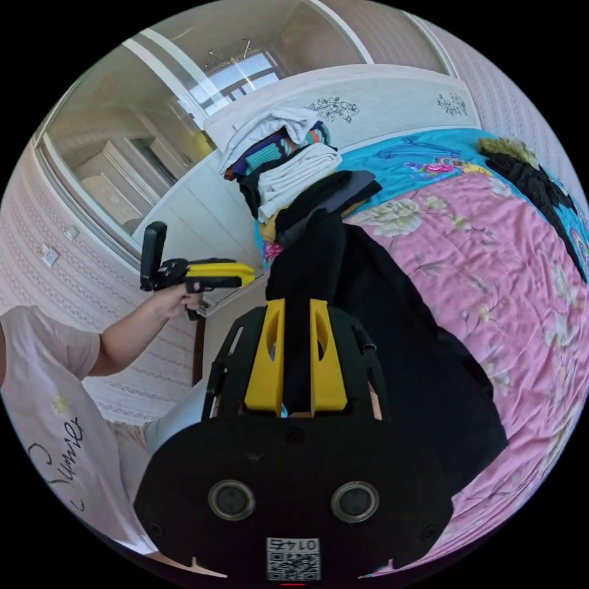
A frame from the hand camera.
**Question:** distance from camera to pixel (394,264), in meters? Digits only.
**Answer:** 0.275

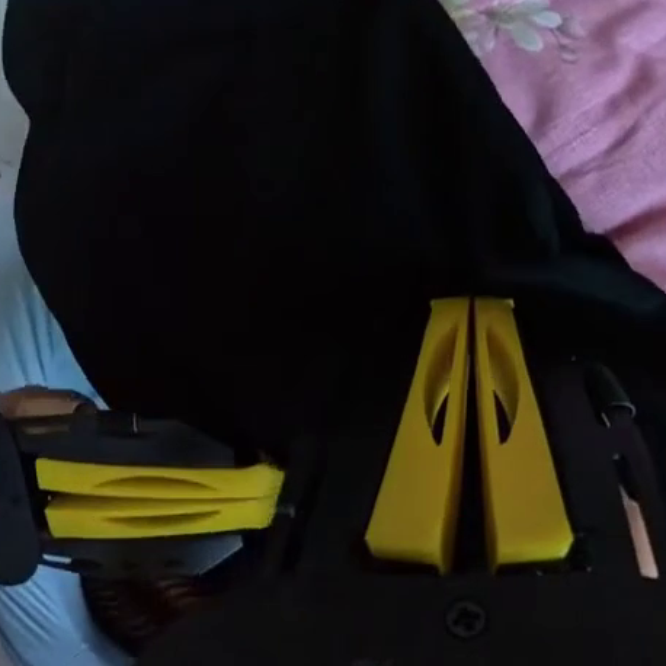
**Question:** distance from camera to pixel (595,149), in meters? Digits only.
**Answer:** 0.139

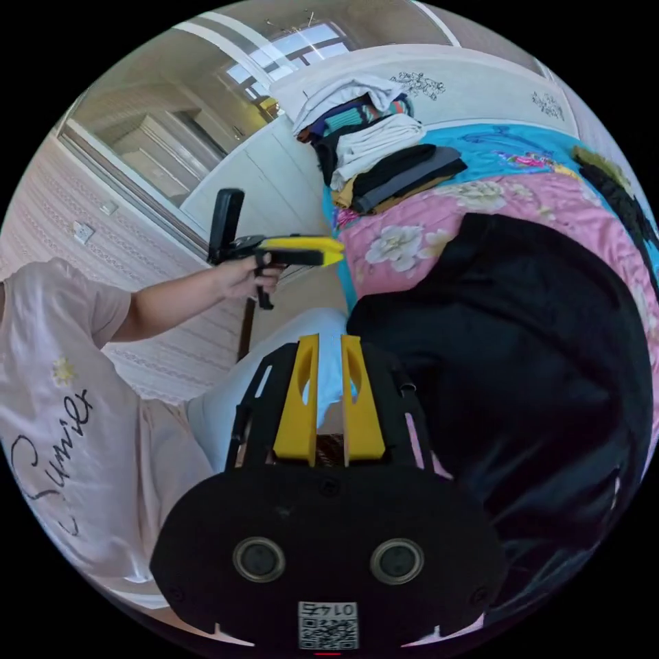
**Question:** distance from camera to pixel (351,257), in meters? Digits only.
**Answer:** 0.468

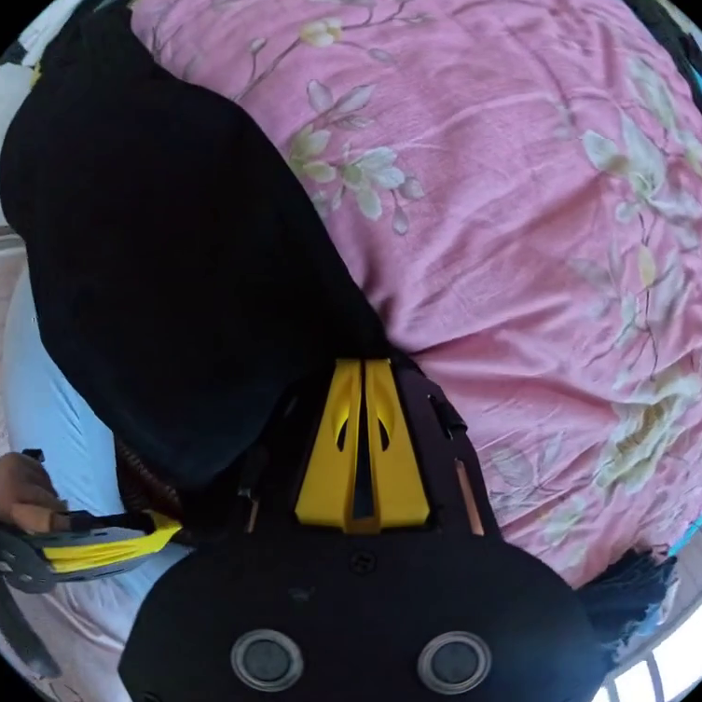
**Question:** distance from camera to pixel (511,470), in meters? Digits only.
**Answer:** 0.183

